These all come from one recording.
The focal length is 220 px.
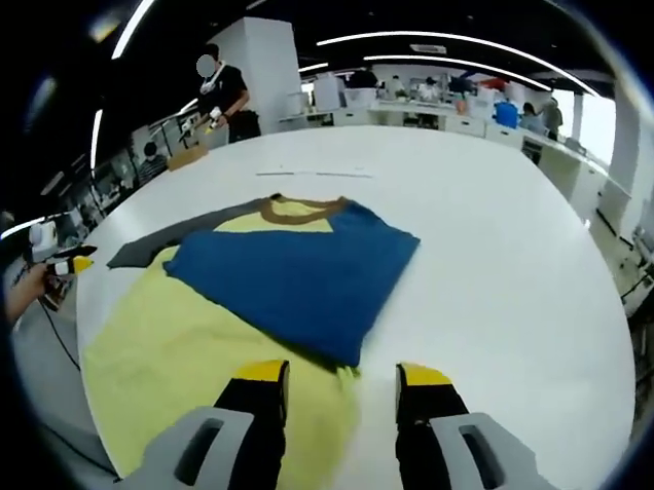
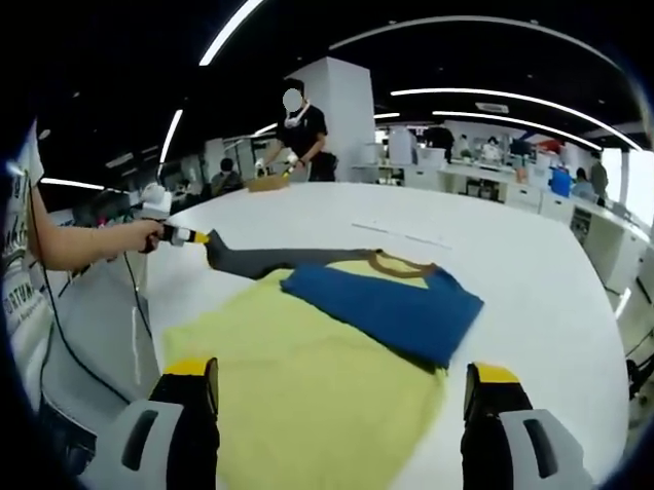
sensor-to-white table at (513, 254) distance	15 inches
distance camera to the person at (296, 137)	62 inches
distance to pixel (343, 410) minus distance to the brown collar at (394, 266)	-9 inches
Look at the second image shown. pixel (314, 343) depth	10 inches
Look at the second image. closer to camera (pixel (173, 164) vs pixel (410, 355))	pixel (410, 355)
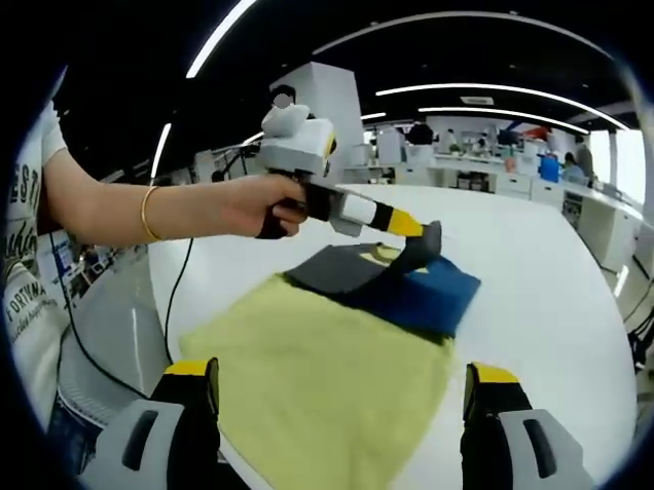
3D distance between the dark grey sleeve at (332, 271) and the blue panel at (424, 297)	7 inches
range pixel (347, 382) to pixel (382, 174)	134 inches
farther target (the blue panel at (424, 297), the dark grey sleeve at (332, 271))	the dark grey sleeve
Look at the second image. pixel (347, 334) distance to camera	10 inches
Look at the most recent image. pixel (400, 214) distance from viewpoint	8 inches
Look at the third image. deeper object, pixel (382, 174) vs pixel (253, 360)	pixel (382, 174)
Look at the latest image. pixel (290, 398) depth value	7 inches
